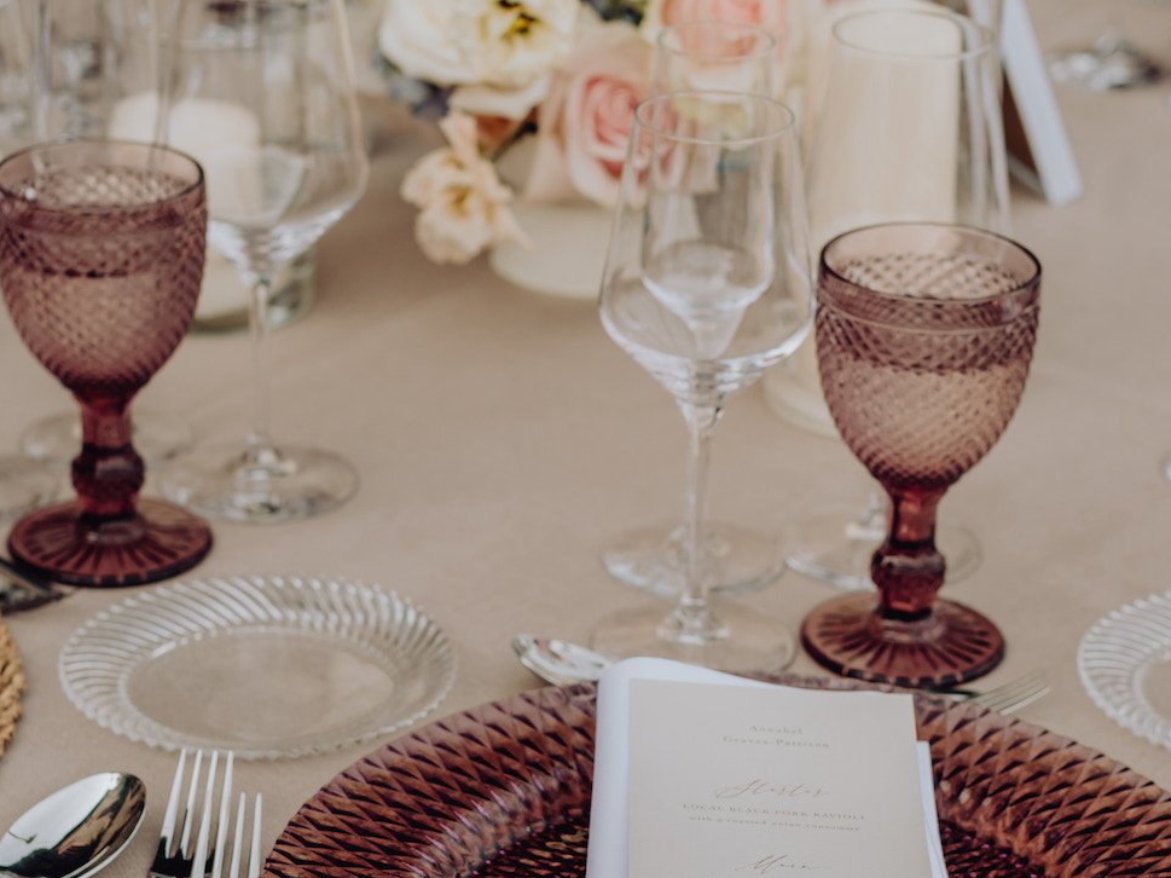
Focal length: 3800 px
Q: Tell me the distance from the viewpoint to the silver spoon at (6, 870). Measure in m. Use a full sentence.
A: The range from the camera to the silver spoon at (6, 870) is 1.262 m.
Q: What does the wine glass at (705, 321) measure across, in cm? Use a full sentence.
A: The breadth of the wine glass at (705, 321) is about 7.4 cm.
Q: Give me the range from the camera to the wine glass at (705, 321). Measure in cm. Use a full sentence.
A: The wine glass at (705, 321) has a depth from the camera of 139.8 cm.
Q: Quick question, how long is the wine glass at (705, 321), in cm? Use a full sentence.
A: The longest side of the wine glass at (705, 321) is approximately 20.6 cm.
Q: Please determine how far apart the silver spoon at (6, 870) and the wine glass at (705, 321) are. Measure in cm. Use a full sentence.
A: From the silver spoon at (6, 870) to the wine glass at (705, 321) it is 33.0 cm.
